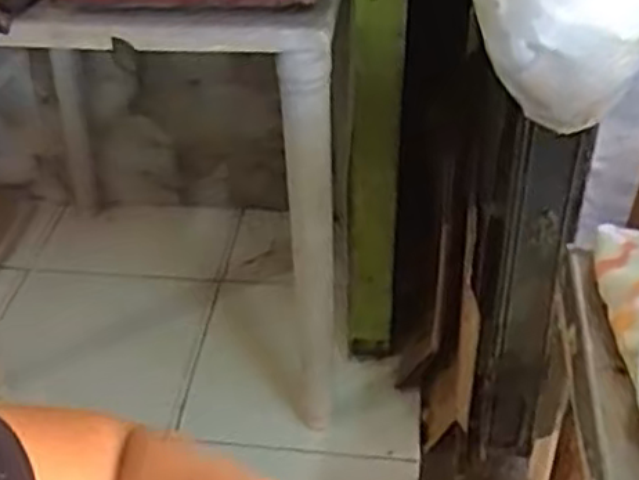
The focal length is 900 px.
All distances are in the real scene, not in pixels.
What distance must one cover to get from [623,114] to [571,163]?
1089mm

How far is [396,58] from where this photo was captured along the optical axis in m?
1.272

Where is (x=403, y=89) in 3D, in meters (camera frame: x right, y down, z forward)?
(0.122, -0.221, 1.320)

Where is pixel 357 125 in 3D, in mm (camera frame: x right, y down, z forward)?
(57, -174, 1362)

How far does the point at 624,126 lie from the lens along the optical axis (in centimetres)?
214.0

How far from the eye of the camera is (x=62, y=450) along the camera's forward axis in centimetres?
35.8

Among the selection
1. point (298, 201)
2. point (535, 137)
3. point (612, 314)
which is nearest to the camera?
point (612, 314)

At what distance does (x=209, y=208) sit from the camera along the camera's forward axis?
184.4 centimetres

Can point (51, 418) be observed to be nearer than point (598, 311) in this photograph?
Yes

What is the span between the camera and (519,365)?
1.331 m

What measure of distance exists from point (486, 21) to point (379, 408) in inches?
31.71

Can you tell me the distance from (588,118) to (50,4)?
0.627 m

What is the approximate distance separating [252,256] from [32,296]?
42.0 centimetres

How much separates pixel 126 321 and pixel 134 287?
7.0 cm

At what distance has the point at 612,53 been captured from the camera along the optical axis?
81.3 centimetres

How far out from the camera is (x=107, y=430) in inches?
14.56

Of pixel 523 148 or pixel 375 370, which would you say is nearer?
pixel 523 148

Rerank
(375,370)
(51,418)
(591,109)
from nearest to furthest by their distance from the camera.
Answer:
(51,418) → (591,109) → (375,370)

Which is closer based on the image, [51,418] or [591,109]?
[51,418]

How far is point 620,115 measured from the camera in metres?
2.118

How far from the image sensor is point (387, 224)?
1.421 meters

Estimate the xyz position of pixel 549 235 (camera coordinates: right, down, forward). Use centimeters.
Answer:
(30.1, -0.6, 119.1)

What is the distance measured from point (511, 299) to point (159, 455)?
3.198 feet
